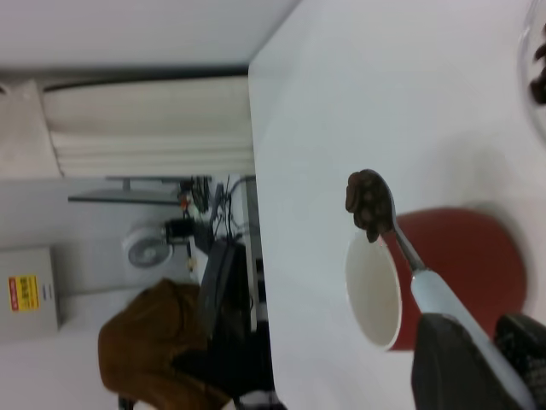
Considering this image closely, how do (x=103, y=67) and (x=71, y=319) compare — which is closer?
(x=103, y=67)

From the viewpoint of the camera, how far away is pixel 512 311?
1.034 ft

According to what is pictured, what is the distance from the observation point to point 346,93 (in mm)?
528

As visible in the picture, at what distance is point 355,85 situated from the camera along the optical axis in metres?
0.510

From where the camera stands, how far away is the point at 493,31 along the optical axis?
12.84 inches

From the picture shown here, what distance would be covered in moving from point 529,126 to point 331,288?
0.354 m

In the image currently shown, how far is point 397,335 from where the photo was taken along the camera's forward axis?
0.300 m

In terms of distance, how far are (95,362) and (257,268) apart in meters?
1.599

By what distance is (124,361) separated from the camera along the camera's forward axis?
2.110 meters

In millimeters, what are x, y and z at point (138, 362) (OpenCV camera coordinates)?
(-525, 614, 2103)

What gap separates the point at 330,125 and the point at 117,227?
2.182 metres

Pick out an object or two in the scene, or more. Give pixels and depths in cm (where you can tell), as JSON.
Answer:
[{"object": "loaded blue spoon", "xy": [370, 206]}, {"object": "fan", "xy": [144, 248], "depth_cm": 261.2}, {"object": "red cup", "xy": [465, 264], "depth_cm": 30.4}]

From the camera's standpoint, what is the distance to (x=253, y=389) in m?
2.142

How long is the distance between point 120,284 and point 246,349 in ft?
2.743

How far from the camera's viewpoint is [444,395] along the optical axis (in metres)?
0.090

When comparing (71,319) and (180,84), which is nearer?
(180,84)

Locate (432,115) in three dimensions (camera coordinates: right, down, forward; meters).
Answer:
(0.123, -0.071, 0.393)
